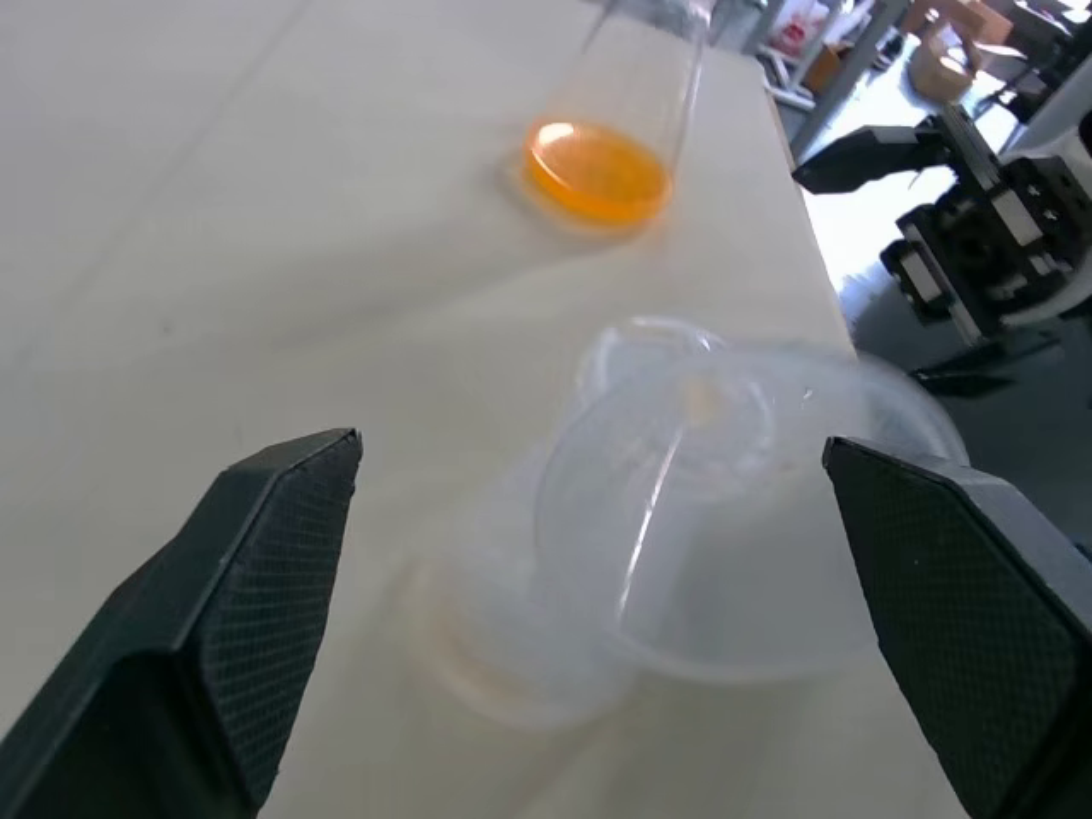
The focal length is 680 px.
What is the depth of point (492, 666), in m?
0.22
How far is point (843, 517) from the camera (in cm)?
9.8
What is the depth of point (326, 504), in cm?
8.6
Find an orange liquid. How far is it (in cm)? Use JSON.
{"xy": [601, 174], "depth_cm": 41.1}
